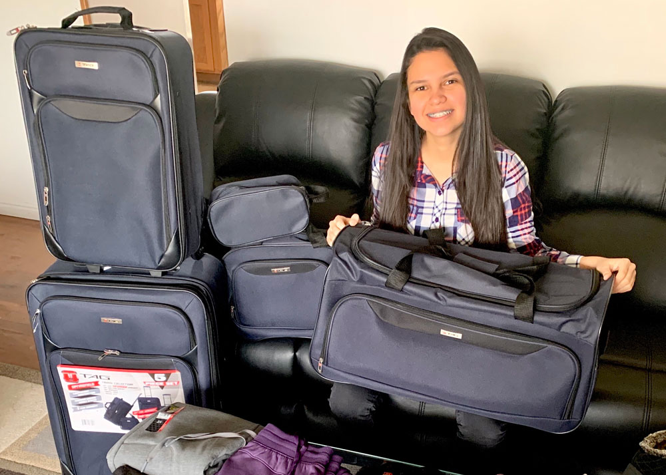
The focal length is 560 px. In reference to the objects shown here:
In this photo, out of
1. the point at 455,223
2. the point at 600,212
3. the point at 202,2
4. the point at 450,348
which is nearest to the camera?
the point at 450,348

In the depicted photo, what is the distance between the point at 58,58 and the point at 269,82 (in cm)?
81

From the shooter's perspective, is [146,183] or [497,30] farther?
[497,30]

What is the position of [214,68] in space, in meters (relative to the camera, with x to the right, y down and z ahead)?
(-0.99, -1.41, 4.66)

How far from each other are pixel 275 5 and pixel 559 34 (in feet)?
3.31

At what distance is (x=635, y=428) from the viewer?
1.19 metres

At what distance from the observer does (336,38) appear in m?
2.05

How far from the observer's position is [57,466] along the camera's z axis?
4.83ft

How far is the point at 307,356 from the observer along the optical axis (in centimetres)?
142

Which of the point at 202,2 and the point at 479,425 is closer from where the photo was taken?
the point at 479,425

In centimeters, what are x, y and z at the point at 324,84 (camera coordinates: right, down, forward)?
(-3, -50, 184)

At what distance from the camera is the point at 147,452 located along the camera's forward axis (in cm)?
110

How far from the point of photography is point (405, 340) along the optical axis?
1.15 meters

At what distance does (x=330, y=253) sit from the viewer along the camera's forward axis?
1.33 metres

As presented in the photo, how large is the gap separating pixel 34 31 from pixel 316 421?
1.10 metres

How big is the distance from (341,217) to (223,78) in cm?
89

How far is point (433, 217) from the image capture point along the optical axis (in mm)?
1382

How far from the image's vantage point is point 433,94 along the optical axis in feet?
4.19

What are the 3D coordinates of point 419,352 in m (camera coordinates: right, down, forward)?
(0.18, 0.24, 1.14)

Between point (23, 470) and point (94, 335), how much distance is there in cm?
46

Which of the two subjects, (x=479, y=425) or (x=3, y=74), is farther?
(x=3, y=74)

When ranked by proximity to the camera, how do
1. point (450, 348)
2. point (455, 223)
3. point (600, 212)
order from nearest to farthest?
point (450, 348)
point (455, 223)
point (600, 212)

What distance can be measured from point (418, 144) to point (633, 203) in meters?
0.69
